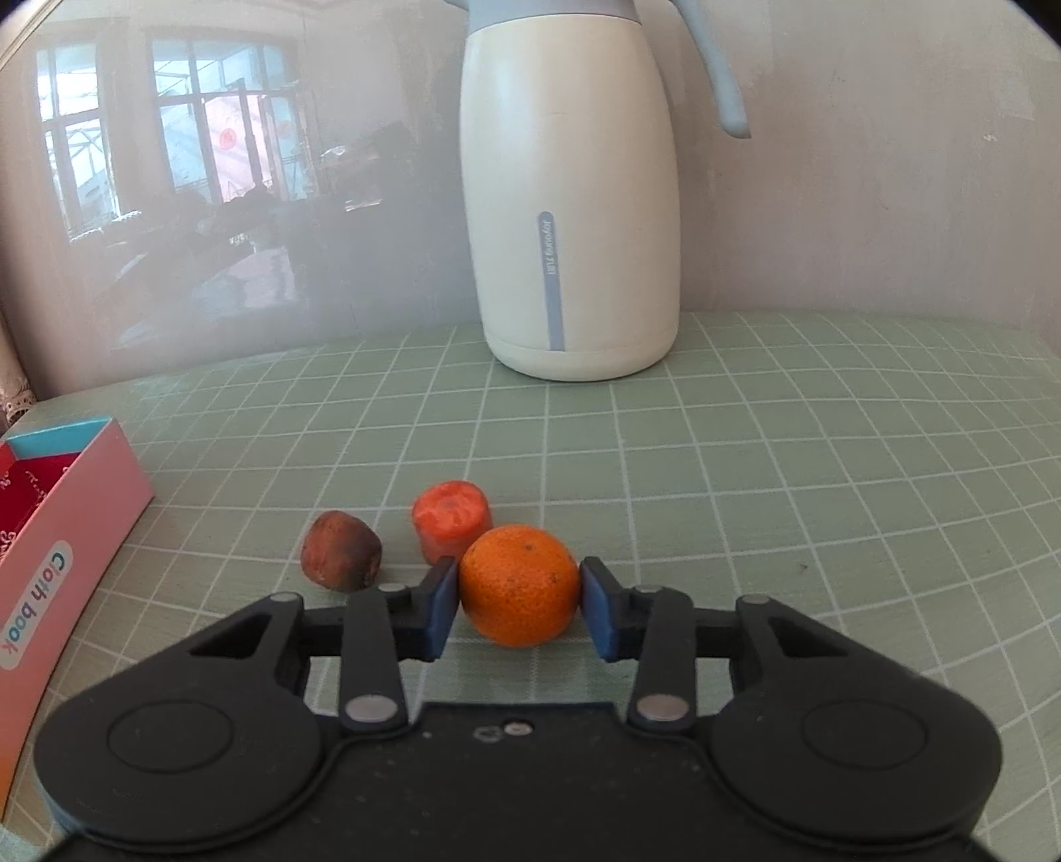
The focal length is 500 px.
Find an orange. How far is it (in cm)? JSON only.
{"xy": [521, 585], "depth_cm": 12.1}
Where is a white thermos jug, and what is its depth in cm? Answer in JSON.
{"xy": [569, 166], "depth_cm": 21.7}
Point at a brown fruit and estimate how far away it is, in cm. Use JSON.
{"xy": [340, 557], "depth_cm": 16.6}
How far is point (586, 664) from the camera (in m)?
0.150
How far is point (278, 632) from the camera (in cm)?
7.4
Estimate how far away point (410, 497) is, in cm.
22.6
